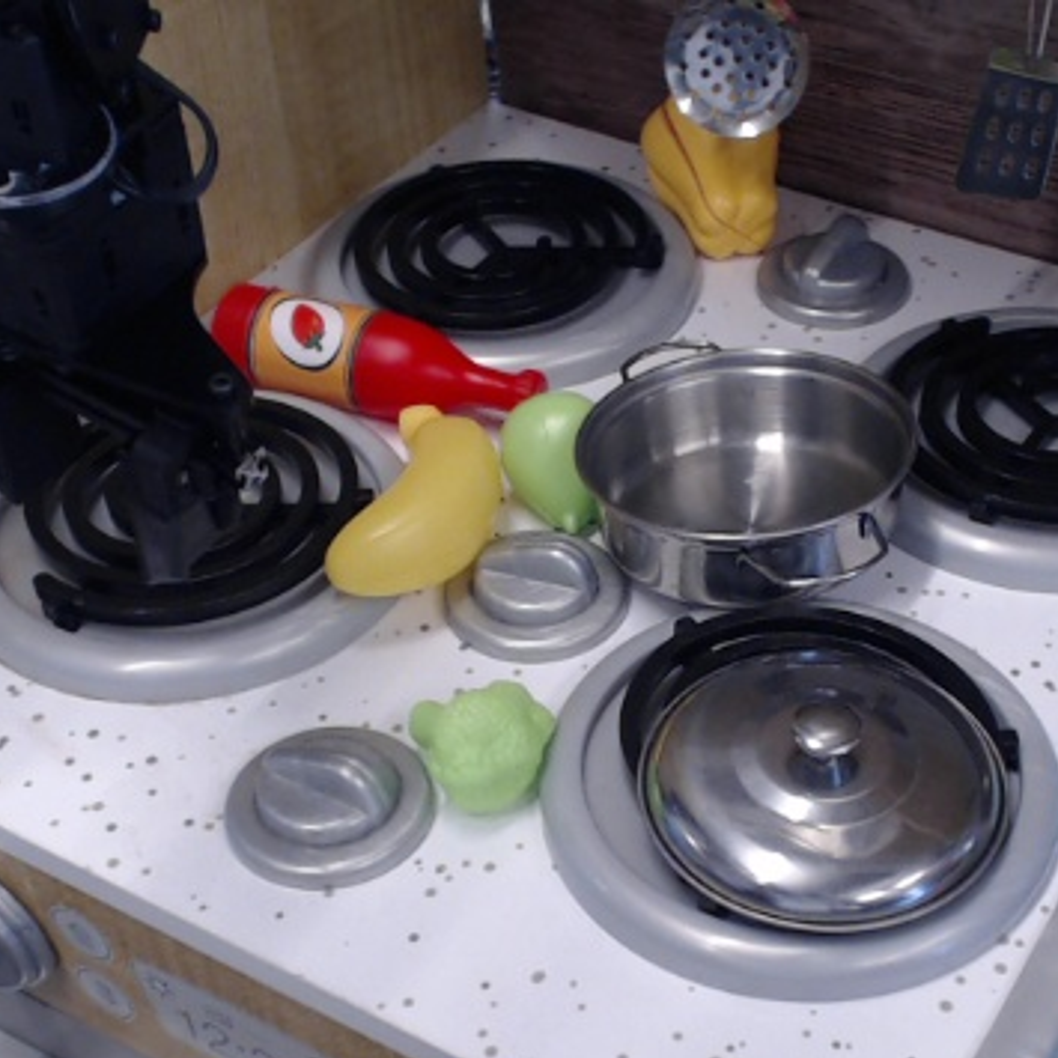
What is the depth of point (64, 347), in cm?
39.7
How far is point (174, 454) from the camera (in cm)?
40.5
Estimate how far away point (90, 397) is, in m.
0.419
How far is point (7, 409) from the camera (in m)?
0.447
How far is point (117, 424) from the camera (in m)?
0.421
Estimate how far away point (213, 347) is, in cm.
40.5
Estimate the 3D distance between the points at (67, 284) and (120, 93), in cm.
4.2
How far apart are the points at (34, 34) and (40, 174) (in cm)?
3.2
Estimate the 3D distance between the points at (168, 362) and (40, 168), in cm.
5.1
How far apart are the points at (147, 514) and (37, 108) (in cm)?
10.0
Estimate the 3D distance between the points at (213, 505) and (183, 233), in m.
0.067
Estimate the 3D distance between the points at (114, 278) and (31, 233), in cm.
2.7
